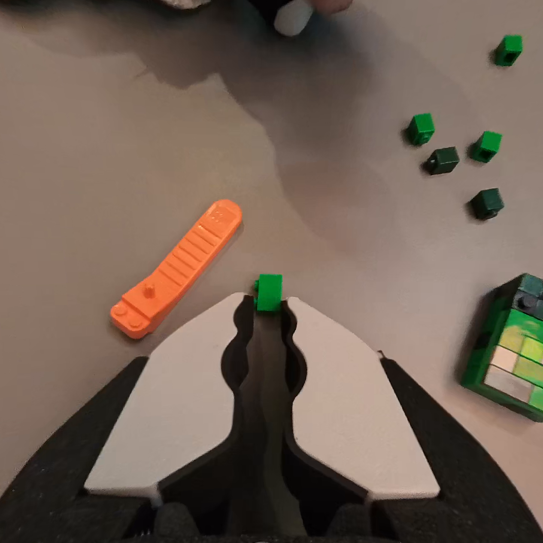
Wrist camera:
1. i need the depth for the orange brick separator near (179, 268)
(in millimeters)
Depth: 151 mm.
2. how far away is the small bright green brick near (268, 290) from the camera in this shot
(in millimeters)
Roughly 144 mm from the viewpoint.
3. If you measured from the camera, would the surface at (264, 534) or the surface at (315, 471) be closer?
The surface at (315, 471) is nearer.
4. How far away does the surface at (184, 160) sit from the point where this was shot (millimeters)?
Estimated at 178 mm.
5. Estimate the distance between the camera and the surface at (287, 136). (in millimeters)
The surface at (287, 136) sits about 183 mm away.
